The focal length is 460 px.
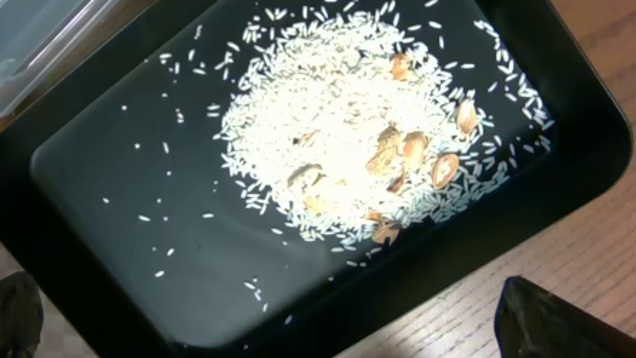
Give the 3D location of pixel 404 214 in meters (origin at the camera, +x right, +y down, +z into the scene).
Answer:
(0.045, 0.019, 0.257)

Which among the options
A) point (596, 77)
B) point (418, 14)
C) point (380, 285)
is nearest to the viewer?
point (596, 77)

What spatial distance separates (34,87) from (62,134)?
29 millimetres

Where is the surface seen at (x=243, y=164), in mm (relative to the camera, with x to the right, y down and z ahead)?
(-41, -8, 247)

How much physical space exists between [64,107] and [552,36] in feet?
0.773

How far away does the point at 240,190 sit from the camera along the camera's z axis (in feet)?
0.824

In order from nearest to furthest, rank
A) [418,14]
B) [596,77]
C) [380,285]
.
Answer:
[596,77]
[418,14]
[380,285]

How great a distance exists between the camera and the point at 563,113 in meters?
0.243

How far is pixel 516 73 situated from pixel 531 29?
29 millimetres

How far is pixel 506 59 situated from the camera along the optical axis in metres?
0.240

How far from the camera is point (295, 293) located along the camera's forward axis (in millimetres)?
267

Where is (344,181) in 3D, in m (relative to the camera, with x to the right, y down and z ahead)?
(0.013, 0.001, 0.251)

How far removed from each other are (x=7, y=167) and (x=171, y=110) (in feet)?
0.313

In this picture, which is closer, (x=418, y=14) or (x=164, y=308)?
(x=418, y=14)

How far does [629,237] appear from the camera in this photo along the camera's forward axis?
0.882 feet

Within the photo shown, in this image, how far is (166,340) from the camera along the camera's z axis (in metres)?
0.272

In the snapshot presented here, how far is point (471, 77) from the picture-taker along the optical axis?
0.242 m

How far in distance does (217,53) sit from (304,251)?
0.386 ft

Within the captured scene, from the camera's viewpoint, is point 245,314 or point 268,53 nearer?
point 268,53

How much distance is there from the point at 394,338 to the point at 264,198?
11.1 cm

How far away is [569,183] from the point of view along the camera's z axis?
23.5 cm

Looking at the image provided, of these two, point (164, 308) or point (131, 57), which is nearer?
point (131, 57)

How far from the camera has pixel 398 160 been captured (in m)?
0.249
